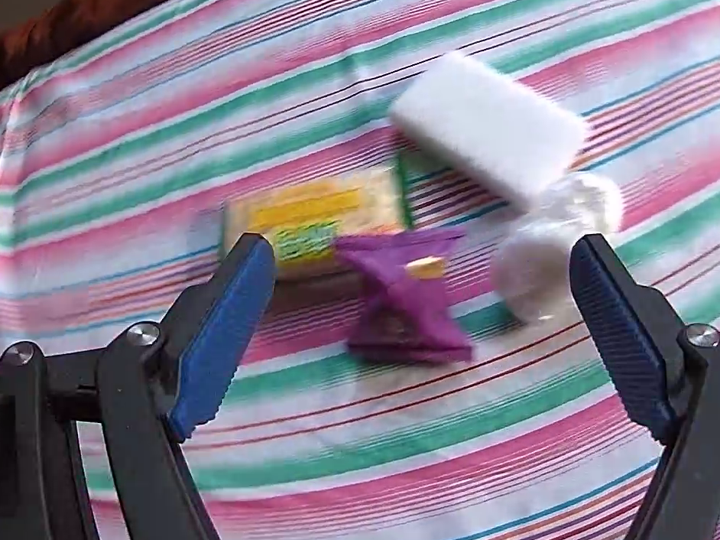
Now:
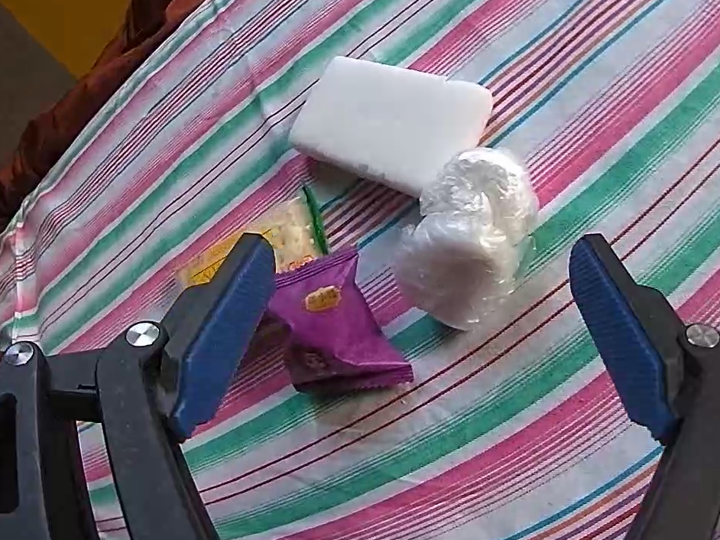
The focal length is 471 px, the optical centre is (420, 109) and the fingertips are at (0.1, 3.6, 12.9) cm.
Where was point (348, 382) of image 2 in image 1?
[403, 352]
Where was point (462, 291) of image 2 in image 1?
[545, 290]
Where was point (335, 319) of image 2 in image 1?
[431, 289]
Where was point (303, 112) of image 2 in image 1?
[407, 88]
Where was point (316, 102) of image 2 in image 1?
[425, 83]
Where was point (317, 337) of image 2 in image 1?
[410, 303]
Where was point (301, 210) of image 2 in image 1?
[391, 179]
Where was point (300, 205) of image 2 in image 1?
[390, 174]
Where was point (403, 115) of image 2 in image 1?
[509, 122]
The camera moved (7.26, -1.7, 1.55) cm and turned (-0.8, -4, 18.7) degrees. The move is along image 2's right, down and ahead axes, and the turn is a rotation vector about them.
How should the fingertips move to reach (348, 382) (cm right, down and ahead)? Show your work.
In image 1: (403, 352)
Lens distortion: too large to triangulate
Estimated depth ≈ 17.1 cm
Right of the camera ≈ -3.0 cm
Down from the camera ≈ 11.4 cm
From the fingertips = (right, down, depth) - fingertips = (-3.0, 11.4, 17.1) - (0.1, 3.6, 12.9) = (-3.1, 7.8, 4.2) cm
If I closed now, would that point be between the fingertips? no
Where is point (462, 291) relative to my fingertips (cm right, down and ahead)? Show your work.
In image 1: (545, 290)
Lens distortion: too large to triangulate
Estimated depth ≈ 16.4 cm
Right of the camera ≈ 1.5 cm
Down from the camera ≈ 6.7 cm
From the fingertips = (right, down, depth) - fingertips = (1.5, 6.7, 16.4) - (0.1, 3.6, 12.9) = (1.4, 3.1, 3.5) cm
If I closed now, would that point be between the fingertips? no
